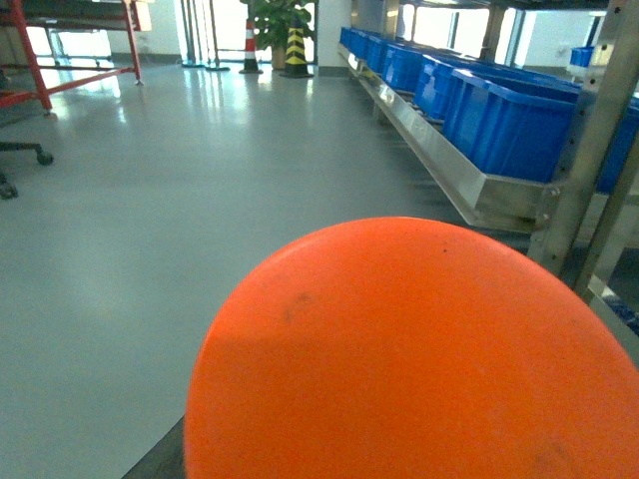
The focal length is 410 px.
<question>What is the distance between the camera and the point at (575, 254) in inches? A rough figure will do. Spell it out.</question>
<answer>thirty-three inches</answer>
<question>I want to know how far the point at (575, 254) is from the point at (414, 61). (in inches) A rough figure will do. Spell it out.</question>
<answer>forty-one inches</answer>
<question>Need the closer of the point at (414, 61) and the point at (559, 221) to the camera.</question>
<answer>the point at (559, 221)</answer>
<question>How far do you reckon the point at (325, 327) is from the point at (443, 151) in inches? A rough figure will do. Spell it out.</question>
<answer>thirty-nine inches</answer>
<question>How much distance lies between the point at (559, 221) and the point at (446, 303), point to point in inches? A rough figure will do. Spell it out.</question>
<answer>thirty-one inches</answer>
